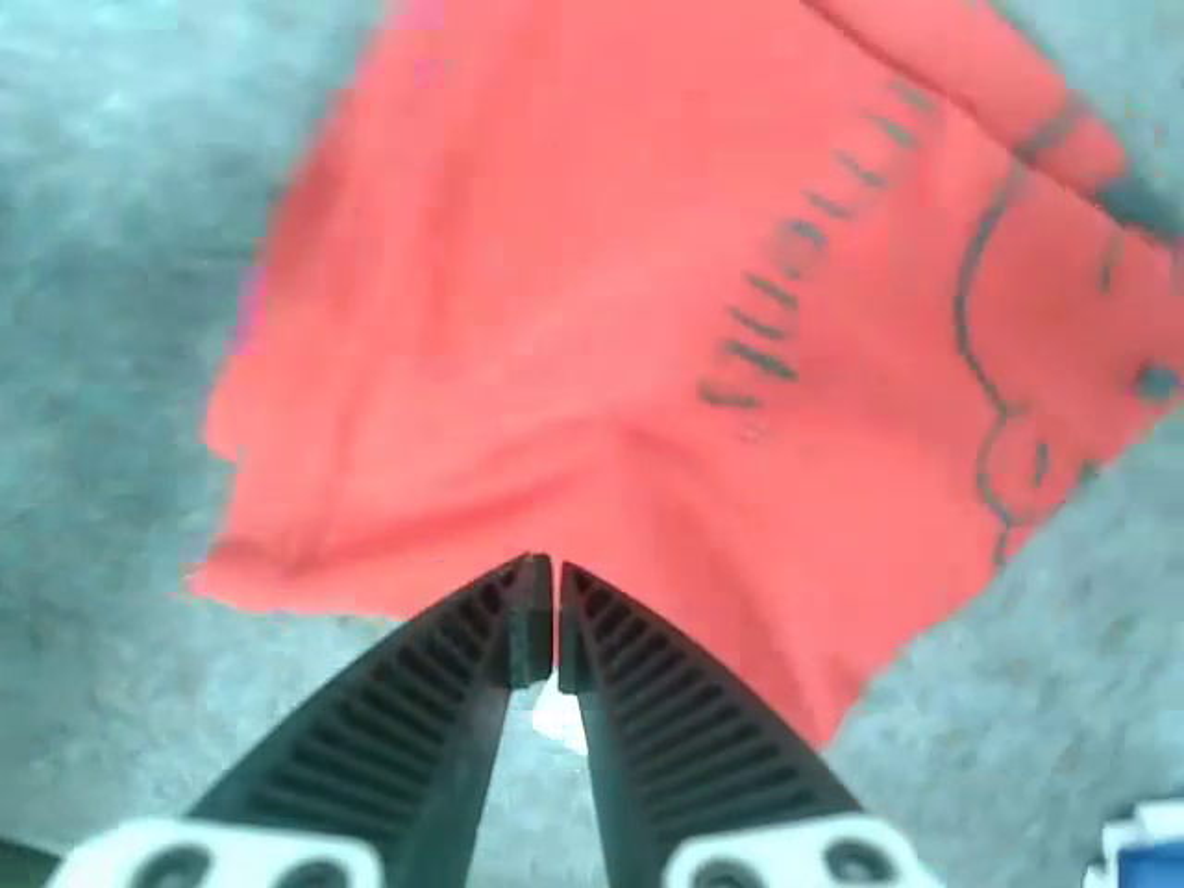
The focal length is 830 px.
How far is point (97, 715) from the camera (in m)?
0.231
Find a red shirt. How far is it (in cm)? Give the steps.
Position in the image: (555, 315)
Endpoints: (273, 223), (1140, 431)
Size in pixels = sqrt((1140 - 273)^2 + (431 - 223)^2) = 892 px
Actual size: about 19.9 cm
Distance from the camera = focal length * actual size / size in pixels = 830 * 19.9 / 892 = 18.5 cm
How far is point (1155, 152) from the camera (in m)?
0.170
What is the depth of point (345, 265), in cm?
18.0
